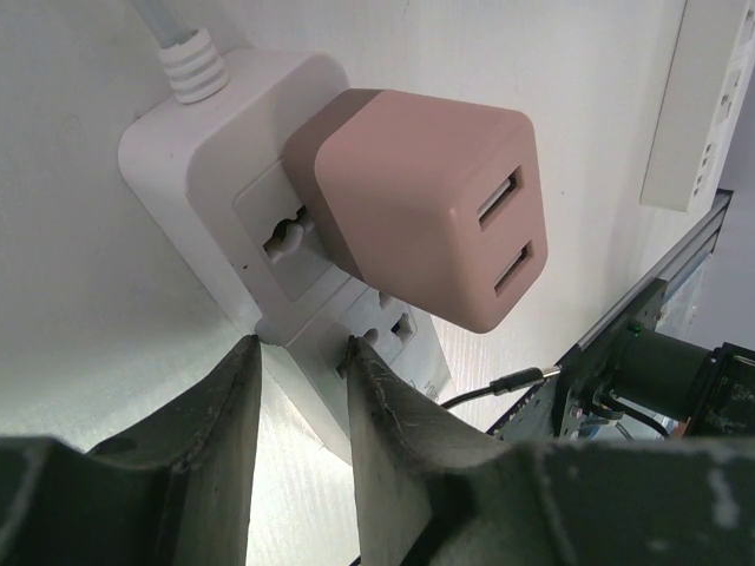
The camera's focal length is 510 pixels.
Operator: Would a depth camera at this viewpoint give the plug at x=411, y=165 a lesser depth reading than the white plastic power strip at x=723, y=40?
Robot: yes
Operator: Is it untrue that the white plastic power strip at x=723, y=40 is not right of the plug at x=411, y=165?
Robot: yes
Operator: If the plug at x=411, y=165 and the white plastic power strip at x=723, y=40 were swept rightward together in the camera's view, which of the white plastic power strip at x=723, y=40 or the plug at x=411, y=165 would be at the back, liable to be bumped from behind?
Robot: the plug
